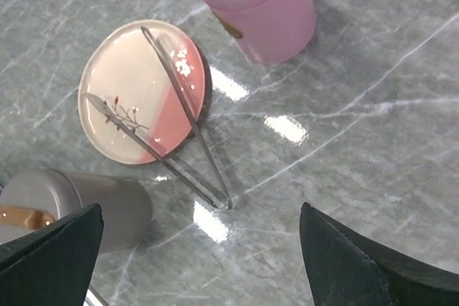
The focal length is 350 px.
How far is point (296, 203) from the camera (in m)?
0.422
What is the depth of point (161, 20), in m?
0.508
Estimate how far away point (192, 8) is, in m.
0.492
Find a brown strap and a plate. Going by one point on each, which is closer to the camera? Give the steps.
Brown strap: pixel (33, 220), depth ≈ 33.6 cm
Plate: pixel (125, 74), depth ≈ 51.3 cm
Comparison: 33.6 < 51.3
Closer: brown strap
